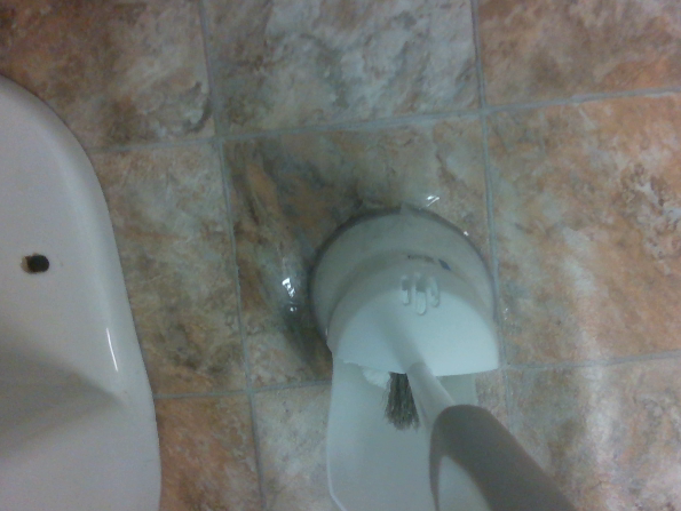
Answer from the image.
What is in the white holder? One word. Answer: brush
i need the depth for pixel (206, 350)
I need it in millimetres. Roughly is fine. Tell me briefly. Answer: The z-distance from the camera to pixel (206, 350) is 539 mm.
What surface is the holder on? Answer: a tiled floor
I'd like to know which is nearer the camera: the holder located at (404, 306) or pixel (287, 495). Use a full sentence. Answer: In the comparison between the holder located at (404, 306) and pixel (287, 495), the closer to the camera is the holder located at (404, 306).
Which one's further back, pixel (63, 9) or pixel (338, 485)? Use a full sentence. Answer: Seen from the camera, of pixel (63, 9) and pixel (338, 485) the further one is pixel (63, 9).
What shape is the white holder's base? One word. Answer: round
